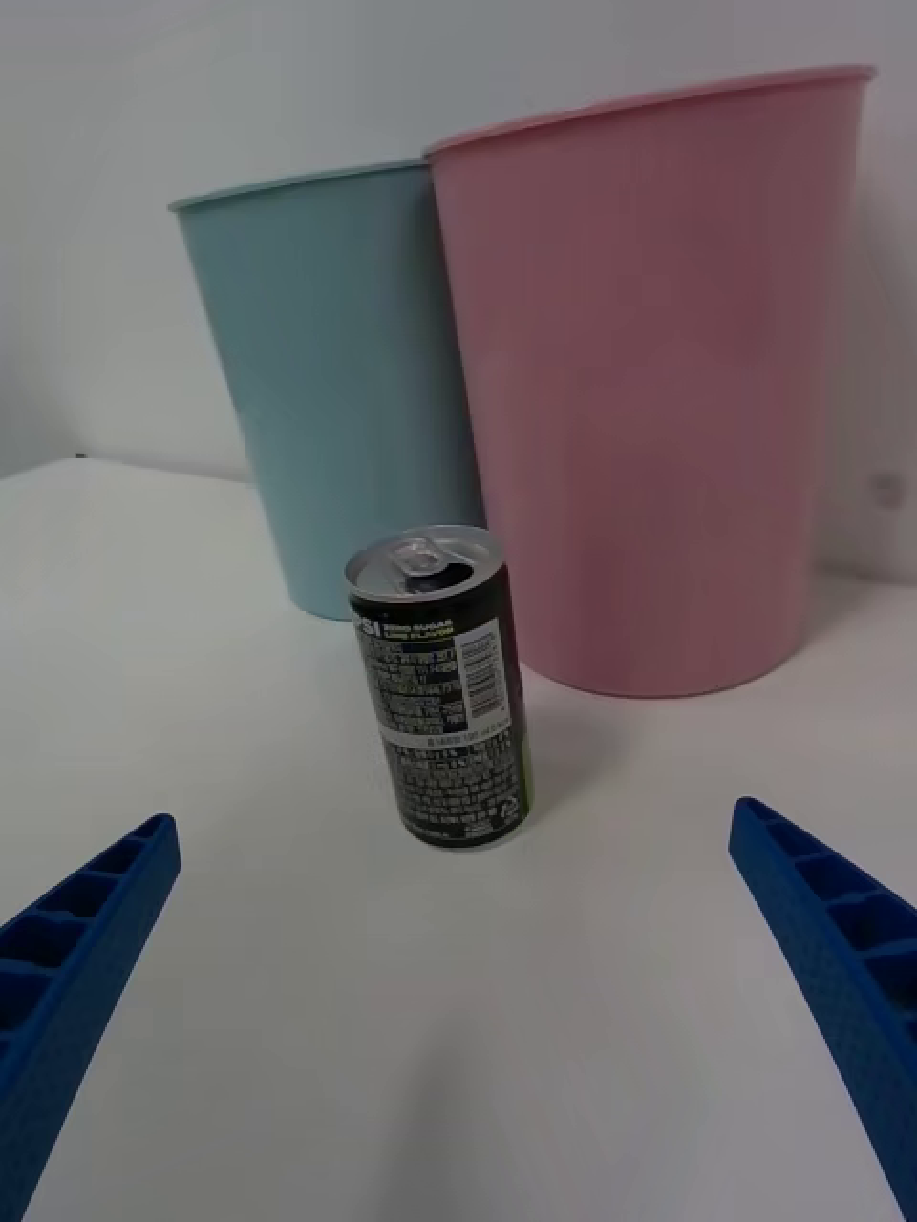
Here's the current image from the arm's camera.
Does the can have a width larger than 0.76 inches?
Answer: yes
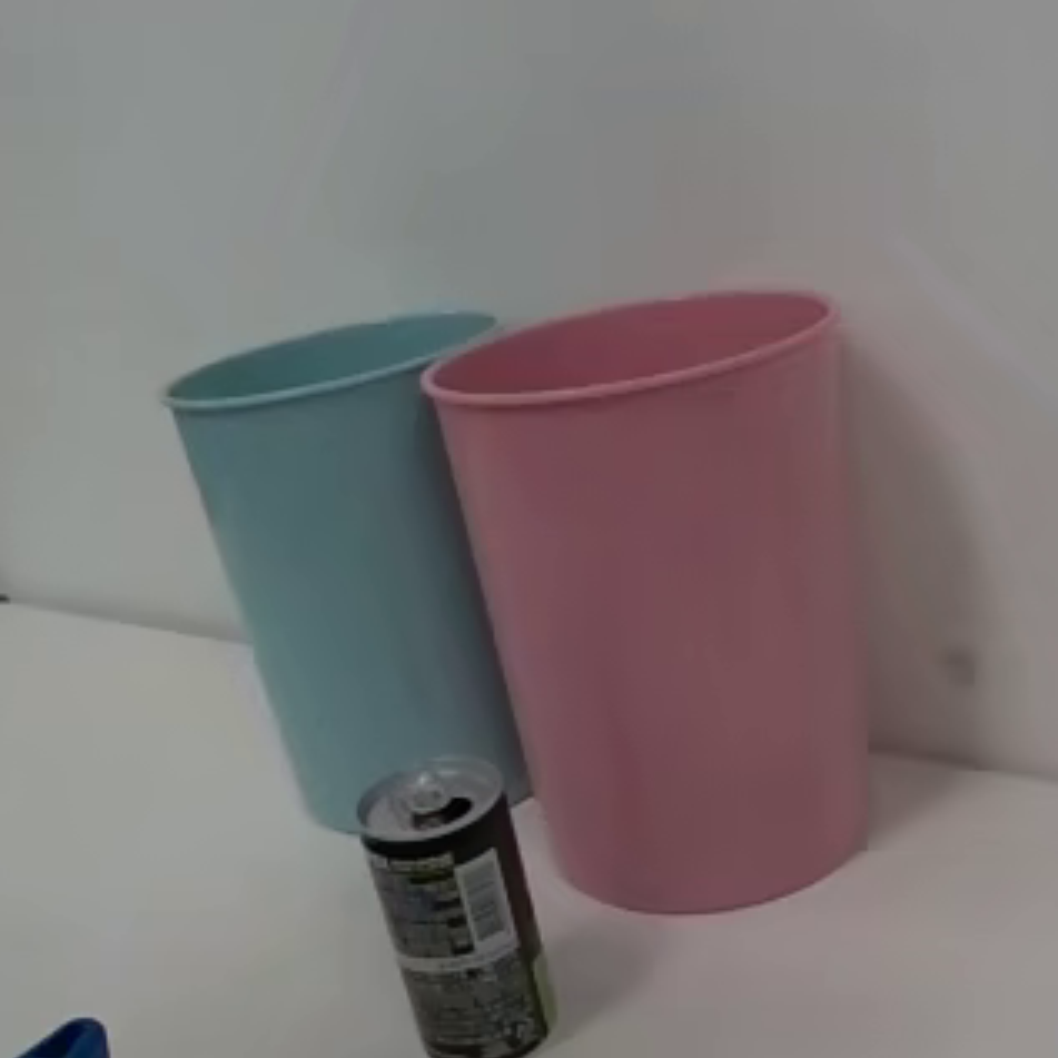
Does the pink bin at <665, 555> have a width larger than 10 inches?
Answer: no
